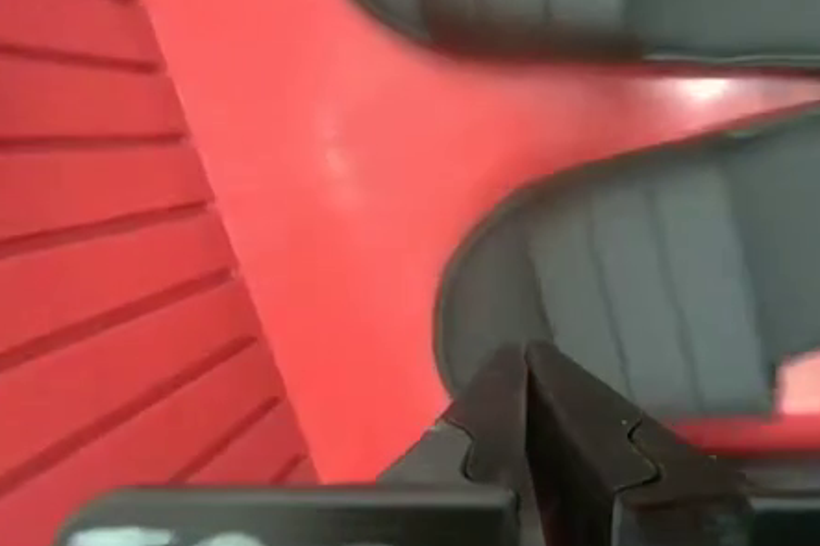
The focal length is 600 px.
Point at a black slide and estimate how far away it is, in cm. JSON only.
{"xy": [700, 256], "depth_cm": 18.5}
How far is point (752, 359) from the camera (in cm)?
18.4
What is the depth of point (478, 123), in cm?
25.1
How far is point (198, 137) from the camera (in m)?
0.275
